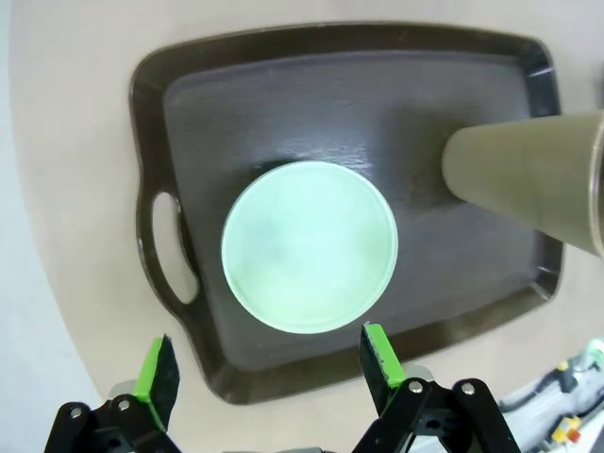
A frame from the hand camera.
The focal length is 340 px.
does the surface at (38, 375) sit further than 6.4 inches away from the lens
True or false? true
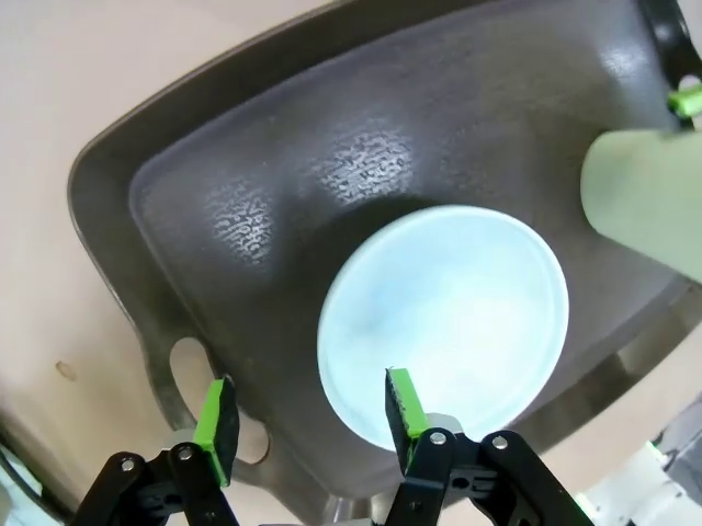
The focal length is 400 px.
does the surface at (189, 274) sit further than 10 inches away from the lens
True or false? false
